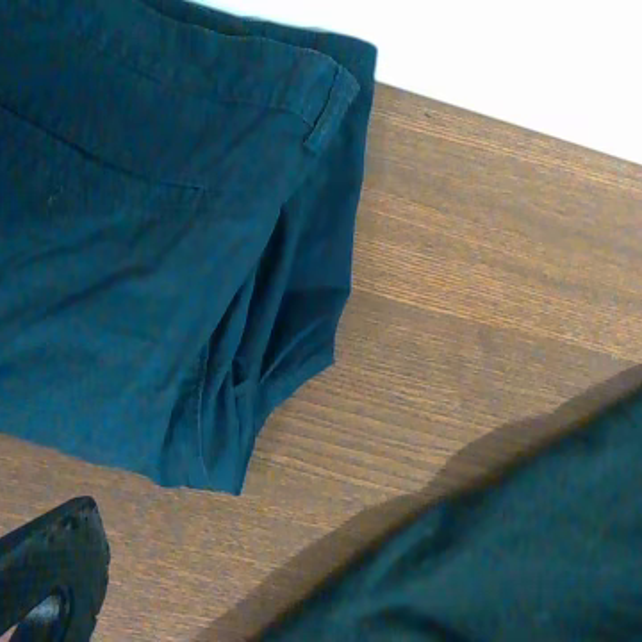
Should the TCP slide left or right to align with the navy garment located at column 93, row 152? My answer: left.
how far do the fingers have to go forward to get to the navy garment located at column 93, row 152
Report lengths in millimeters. 221 mm forward.
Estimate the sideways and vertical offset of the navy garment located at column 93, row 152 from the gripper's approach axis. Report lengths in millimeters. You'd move 147 mm left and 23 mm up.
